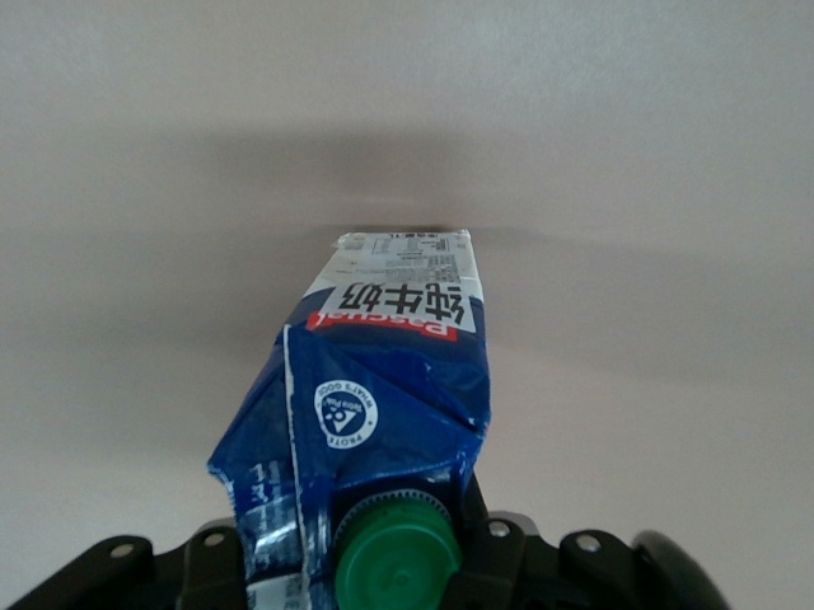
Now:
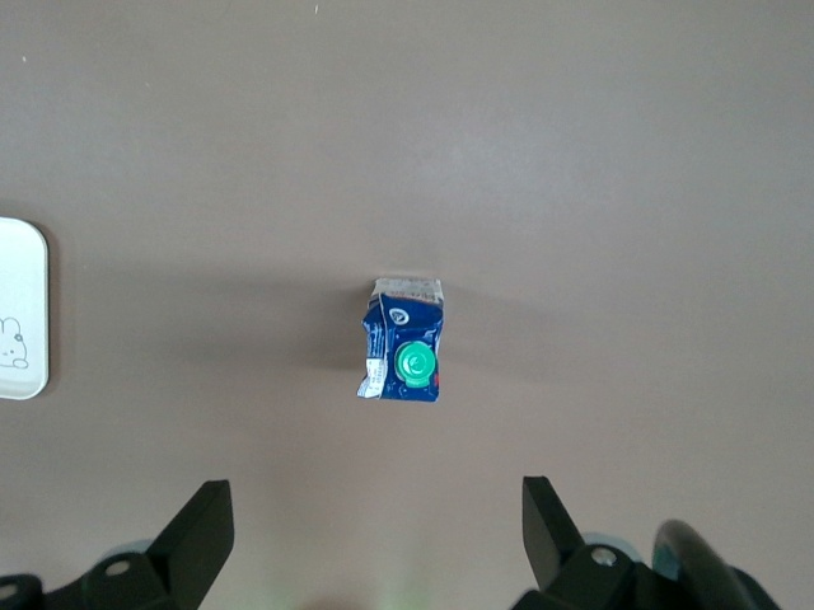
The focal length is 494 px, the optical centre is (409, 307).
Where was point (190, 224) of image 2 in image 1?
[57, 161]
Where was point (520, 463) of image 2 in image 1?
[628, 515]
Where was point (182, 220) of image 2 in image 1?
[42, 154]
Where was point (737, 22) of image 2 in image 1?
out of view
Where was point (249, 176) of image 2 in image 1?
[142, 61]
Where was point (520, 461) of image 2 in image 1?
[629, 513]
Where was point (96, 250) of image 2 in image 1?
out of view
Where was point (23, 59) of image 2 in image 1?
out of view
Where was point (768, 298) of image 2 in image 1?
out of view
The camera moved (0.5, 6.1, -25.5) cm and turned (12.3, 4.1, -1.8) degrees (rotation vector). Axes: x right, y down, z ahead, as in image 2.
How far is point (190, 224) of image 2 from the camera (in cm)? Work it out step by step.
In image 1: (57, 161)
Lens distortion: small
With the camera's turn undone = (57, 161) rotated by (-12.3, -4.1, 1.8) degrees = (21, 255)
Parallax in x = 21 − 190 = -169 px
Pixels from centre = 21 − 409 = -388 px
Depth = (focal length × move right − pixels from centre × move ahead) ÷ parallax = (494 × 0.5 − (-388) × (-25.5)) ÷ (-169) = (247 − 9894) ÷ (-169) = -9647 ÷ (-169) = 57.1 cm
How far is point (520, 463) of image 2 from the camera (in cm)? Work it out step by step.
In image 1: (628, 515)
Lens distortion: small
With the camera's turn undone = (628, 515) rotated by (-12.3, -4.1, 1.8) degrees = (602, 653)
Parallax in y = 653 − 463 = 190 px
Pixels from centre = 653 − 307 = 346 px
Depth = (focal length × move down − pixels from centre × move ahead) ÷ parallax = (494 × 6.1 − 346 × (-25.5)) ÷ 190 = (3013.4 − (-8823)) ÷ 190 = 11836.4 ÷ 190 = 62.3 cm
